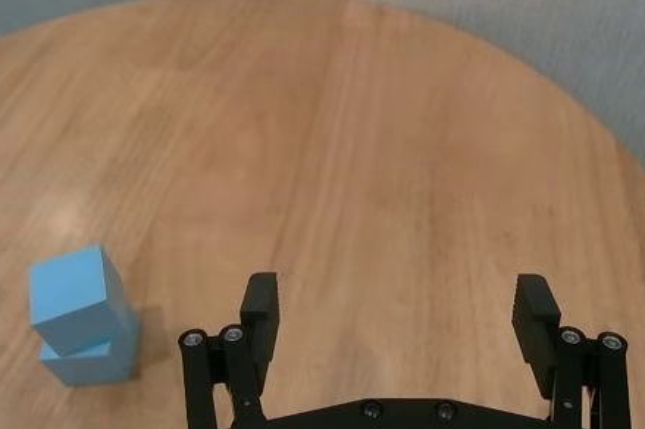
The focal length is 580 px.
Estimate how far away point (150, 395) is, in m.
0.266
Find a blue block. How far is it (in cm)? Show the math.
Location: (80, 309)
Endpoints: (61, 256), (91, 345)
Span in the image = √((91 - 61)² + (345 - 256)²) = 94 px
Physical span ≈ 4.1 cm
Distance = focal length × physical span / span in the image = 580 × 4.1 / 94 = 25.3 cm
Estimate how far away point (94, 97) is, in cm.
41.5
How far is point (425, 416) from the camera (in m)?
0.105
